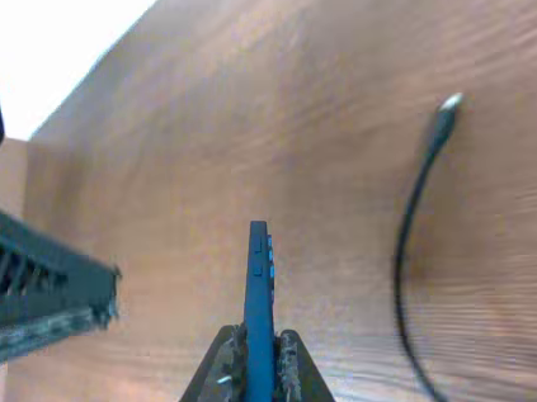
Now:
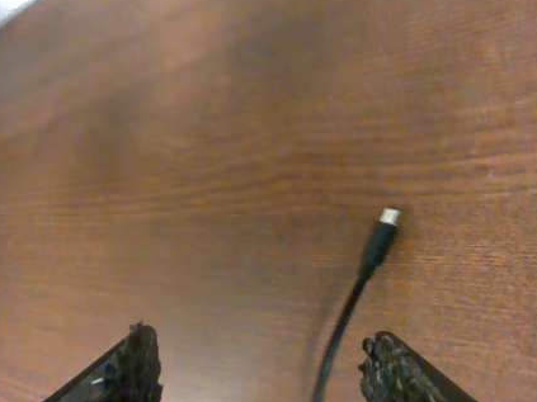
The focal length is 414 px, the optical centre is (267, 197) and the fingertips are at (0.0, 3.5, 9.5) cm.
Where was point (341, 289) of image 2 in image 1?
[410, 179]
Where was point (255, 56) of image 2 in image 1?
[321, 13]
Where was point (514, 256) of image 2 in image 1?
out of view
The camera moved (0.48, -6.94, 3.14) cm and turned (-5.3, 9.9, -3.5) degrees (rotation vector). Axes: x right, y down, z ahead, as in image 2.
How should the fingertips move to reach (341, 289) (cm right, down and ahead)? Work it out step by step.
Same point in image 1: (410, 179)
Lens distortion: small
Without the rotation = (410, 179) rotated by (5.3, -9.9, 3.5) degrees = (336, 148)
Parallax in y = 148 - 289 = -141 px
Pixels from centre = 148 - 197 = -49 px
Depth = (focal length * move down - pixels from centre * move ahead) / parallax = (414 * (-6.94) - (-49) * 3.14) / (-141) = (-2873.16 - (-153.86)) / (-141) = -2719.3 / (-141) = 19.3 cm
Right of the camera = (x - centre x) * depth / focal length = (341 - 267) * 19.3 / 414 = 3.4 cm
Down from the camera = (y - centre y) * depth / focal length = (289 - 197) * 19.3 / 414 = 4.3 cm
Offset = (right, down, depth) - fingertips = (3.4, 4.3, 19.3) - (0.0, 3.5, 9.5) = (3.4, 0.8, 9.8) cm
Between the fingers? no
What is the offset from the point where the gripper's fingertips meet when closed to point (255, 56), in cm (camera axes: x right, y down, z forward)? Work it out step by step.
Same point in image 1: (321, 13)
Lens distortion: small
Without the rotation = (321, 13) rotated by (5.3, -9.9, 3.5) degrees = (263, -31)
Parallax in y = -31 - 56 = -87 px
Pixels from centre = -31 - 197 = -228 px
Depth = (focal length * move down - pixels from centre * move ahead) / parallax = (414 * (-6.94) - (-228) * 3.14) / (-87) = (-2873.16 - (-715.92)) / (-87) = -2157.24 / (-87) = 24.8 cm
Right of the camera = (x - centre x) * depth / focal length = (255 - 267) * 24.8 / 414 = -0.7 cm
Down from the camera = (y - centre y) * depth / focal length = (56 - 197) * 24.8 / 414 = -8.4 cm
Offset = (right, down, depth) - fingertips = (-0.7, -8.4, 24.8) - (0.0, 3.5, 9.5) = (-0.7, -11.9, 15.3) cm
Between the fingers? no
